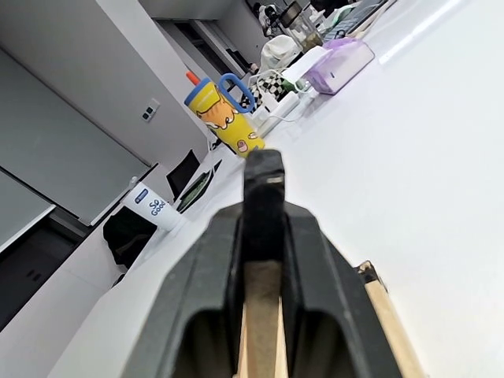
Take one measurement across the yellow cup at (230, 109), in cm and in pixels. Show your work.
Physical size ≈ 19.8 cm
Endpoints: (201, 81), (264, 143)
Size in the image = sqrt((264 - 201)^2 + (143 - 81)^2) = 88 px
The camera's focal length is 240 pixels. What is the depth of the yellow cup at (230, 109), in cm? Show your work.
Depth = focal length * physical size / size in the image = 240 * 19.8 / 88 = 54.0 cm
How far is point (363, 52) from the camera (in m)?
0.42
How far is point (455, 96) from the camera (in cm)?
20.3
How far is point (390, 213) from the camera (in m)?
0.17
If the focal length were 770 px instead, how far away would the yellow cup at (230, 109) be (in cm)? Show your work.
Depth = focal length * physical size / size in the image = 770 * 19.8 / 88 = 173.2 cm
